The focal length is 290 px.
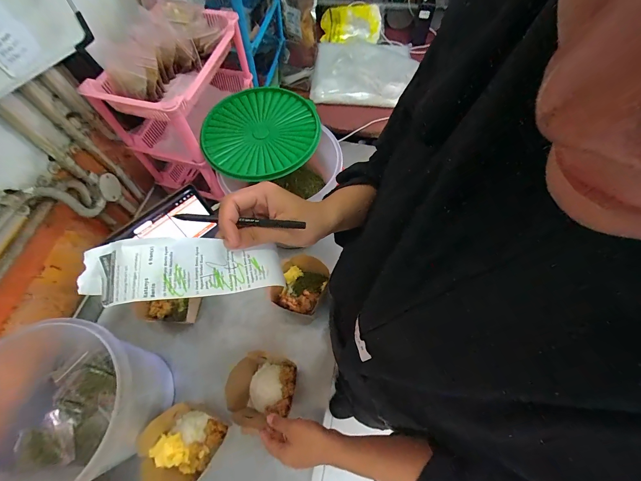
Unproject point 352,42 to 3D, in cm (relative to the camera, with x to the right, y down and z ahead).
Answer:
(11.9, -72.7, 107.0)

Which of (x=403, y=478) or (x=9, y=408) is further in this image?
(x=9, y=408)

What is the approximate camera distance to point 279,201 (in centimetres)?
30.2

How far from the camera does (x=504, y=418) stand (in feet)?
0.903

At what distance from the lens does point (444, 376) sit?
0.325m

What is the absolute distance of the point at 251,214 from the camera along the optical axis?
30.6 cm

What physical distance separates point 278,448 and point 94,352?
41.0 centimetres

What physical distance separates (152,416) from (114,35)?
722mm

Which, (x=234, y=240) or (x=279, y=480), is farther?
(x=279, y=480)

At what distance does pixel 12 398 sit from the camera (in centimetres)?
54.3

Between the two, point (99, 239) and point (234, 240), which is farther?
point (99, 239)

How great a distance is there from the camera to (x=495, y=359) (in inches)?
12.15

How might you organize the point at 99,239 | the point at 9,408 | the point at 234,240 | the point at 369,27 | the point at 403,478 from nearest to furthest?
1. the point at 234,240
2. the point at 403,478
3. the point at 9,408
4. the point at 99,239
5. the point at 369,27

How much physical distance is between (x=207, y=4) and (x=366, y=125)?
1.649 ft

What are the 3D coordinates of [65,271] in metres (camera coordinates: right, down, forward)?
(-0.550, 0.067, 0.629)

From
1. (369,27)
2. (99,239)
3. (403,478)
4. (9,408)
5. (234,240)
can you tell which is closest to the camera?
(234,240)

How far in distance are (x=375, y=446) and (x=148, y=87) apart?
0.713 m

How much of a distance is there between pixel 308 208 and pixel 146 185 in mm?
685

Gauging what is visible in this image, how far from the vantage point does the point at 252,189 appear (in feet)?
0.966

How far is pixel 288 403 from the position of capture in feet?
1.842

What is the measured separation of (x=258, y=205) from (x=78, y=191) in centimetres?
54.4

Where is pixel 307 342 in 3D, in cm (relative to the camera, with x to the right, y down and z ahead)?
(-3.0, 23.0, 65.5)

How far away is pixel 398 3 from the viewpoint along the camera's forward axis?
3.560 ft
